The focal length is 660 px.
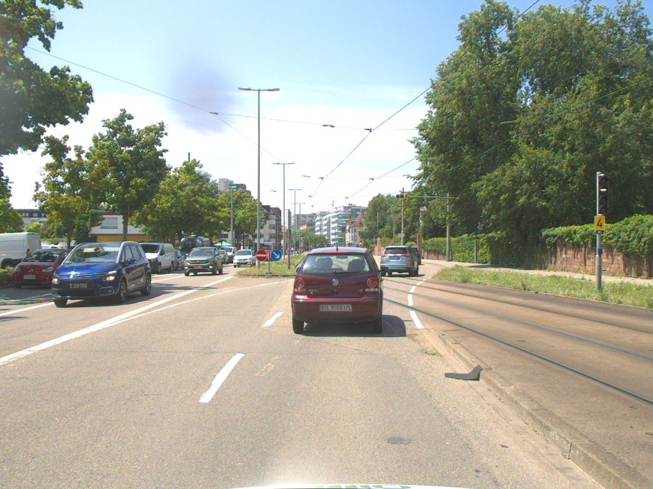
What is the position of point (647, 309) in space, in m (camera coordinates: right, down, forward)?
(7.46, 1.45, 15.38)

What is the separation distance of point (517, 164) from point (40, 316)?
3288 centimetres

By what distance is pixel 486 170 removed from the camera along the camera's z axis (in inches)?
1780

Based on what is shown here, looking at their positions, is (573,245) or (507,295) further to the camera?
(573,245)

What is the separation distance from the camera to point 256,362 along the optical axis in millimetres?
8704

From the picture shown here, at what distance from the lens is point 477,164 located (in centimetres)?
5245

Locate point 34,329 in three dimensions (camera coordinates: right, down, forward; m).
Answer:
(-5.49, 1.53, 12.37)

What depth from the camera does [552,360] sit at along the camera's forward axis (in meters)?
8.57

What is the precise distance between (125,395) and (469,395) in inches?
140

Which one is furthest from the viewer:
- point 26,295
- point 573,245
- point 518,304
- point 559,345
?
point 573,245

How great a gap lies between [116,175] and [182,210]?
39.4 ft

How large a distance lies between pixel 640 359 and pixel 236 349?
18.1 ft

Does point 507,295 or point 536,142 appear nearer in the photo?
point 507,295

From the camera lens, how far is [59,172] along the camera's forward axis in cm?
3393

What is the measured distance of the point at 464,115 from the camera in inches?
1733

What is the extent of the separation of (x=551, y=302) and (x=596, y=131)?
25367mm

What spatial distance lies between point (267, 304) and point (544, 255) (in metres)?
28.6

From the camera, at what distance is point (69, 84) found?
25482mm

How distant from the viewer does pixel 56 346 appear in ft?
33.1

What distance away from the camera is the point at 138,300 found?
18851 mm

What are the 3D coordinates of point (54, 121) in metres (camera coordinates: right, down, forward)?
(-10.10, -4.36, 24.45)

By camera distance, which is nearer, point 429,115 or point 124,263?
point 124,263

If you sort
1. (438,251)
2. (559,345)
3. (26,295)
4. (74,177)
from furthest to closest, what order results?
(438,251)
(74,177)
(26,295)
(559,345)
